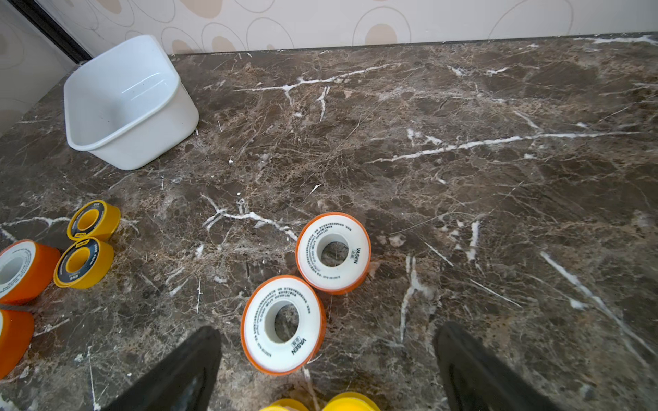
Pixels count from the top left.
<question>Trimming one side off the image so that the yellow spool at (94, 221) is cut out, which side goes, the right or left?</question>
<answer>left</answer>
<question>Which way should the gripper move sideways to back away from the yellow spool at (94, 221), right or left, from the camera's view?</question>
<answer>right</answer>
